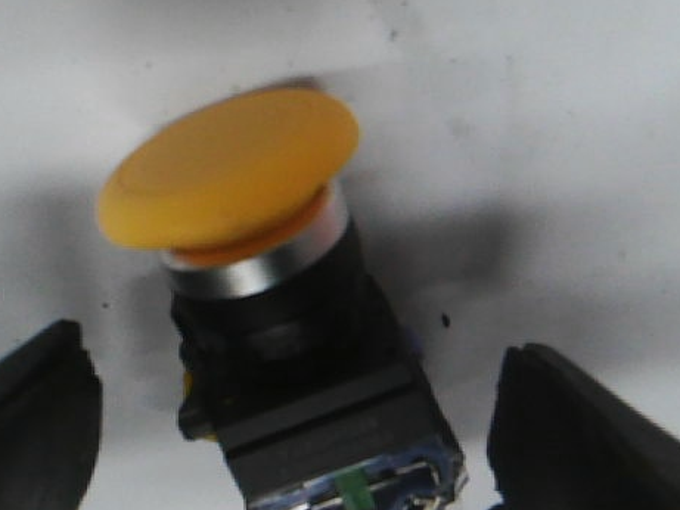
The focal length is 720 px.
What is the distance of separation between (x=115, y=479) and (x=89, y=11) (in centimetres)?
8.5

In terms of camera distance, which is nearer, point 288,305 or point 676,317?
point 288,305

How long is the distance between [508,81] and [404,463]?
0.06 metres

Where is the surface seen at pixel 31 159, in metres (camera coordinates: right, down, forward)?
(-0.048, -0.015, 0.111)

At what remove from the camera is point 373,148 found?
0.12 meters

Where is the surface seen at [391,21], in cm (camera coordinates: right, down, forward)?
(0.8, -3.6, 11.1)

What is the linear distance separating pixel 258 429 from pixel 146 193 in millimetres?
38

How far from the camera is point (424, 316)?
0.13m

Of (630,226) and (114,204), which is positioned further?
(630,226)

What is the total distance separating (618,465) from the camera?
85mm

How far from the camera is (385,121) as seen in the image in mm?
118

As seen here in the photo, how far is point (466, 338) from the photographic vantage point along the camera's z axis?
13.7cm

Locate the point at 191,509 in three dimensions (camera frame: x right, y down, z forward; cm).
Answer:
(-2.9, 4.9, 14.3)

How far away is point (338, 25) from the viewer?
110 mm

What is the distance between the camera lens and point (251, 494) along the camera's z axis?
111 millimetres

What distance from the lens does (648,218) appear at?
132 mm

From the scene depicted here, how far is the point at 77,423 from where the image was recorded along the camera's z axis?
0.339ft

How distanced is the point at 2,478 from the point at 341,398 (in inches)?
1.78

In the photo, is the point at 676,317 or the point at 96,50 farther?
the point at 676,317

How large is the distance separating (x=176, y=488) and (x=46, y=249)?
54 mm

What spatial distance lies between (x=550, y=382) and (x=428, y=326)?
0.122 ft
